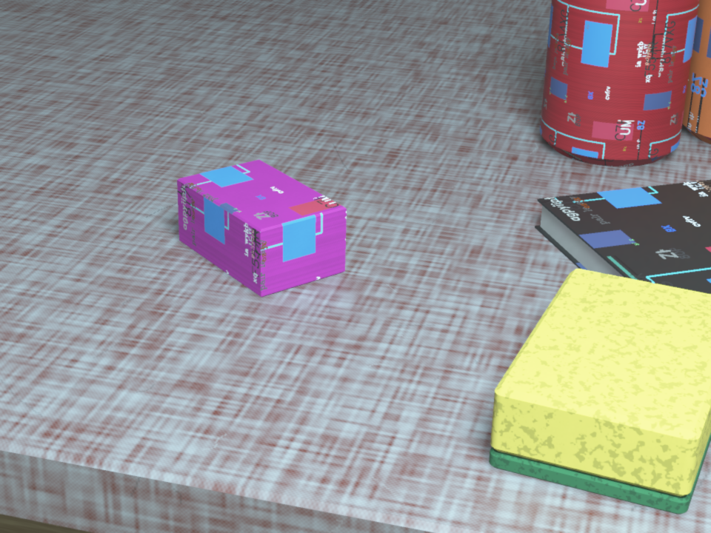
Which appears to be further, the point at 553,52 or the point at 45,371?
the point at 553,52

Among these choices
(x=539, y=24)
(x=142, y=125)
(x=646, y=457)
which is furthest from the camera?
(x=539, y=24)

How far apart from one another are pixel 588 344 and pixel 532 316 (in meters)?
0.082

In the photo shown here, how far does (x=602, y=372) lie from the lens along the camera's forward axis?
0.422 metres

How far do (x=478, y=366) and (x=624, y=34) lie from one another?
22.6cm

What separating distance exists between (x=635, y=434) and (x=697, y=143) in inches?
13.38

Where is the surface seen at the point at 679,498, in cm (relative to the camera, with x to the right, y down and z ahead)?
(9.9, 7.1, 40.2)

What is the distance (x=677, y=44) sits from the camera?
2.106 ft

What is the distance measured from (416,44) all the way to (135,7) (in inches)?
8.16

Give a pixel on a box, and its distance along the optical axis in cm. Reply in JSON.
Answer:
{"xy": [262, 226], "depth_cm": 51.8}

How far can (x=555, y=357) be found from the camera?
431 mm

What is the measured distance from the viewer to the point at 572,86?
0.656 metres

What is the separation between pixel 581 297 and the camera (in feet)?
1.542

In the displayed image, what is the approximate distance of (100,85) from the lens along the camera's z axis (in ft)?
2.510

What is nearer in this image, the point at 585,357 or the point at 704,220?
the point at 585,357

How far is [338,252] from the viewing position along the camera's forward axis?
544 mm

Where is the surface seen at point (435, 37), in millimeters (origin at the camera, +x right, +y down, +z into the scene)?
(53, -152, 873)

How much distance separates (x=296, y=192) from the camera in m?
0.550
